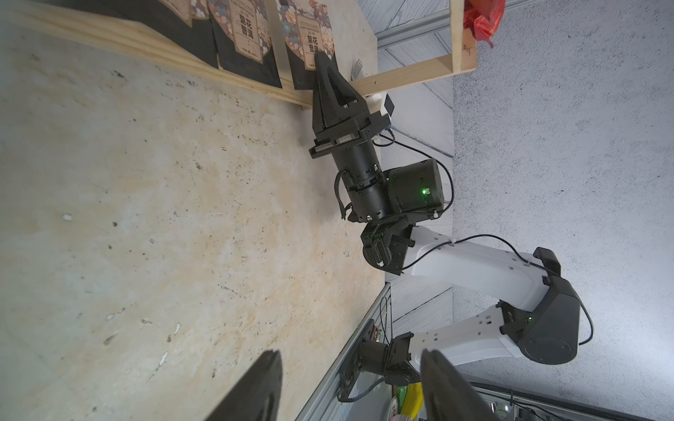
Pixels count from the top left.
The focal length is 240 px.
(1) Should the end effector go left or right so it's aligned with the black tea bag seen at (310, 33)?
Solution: Left.
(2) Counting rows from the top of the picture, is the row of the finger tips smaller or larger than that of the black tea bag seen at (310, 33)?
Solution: Larger.
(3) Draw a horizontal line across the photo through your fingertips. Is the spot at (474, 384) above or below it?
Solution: Below.
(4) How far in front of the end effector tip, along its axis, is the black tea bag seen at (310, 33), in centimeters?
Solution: 26.4 centimeters.
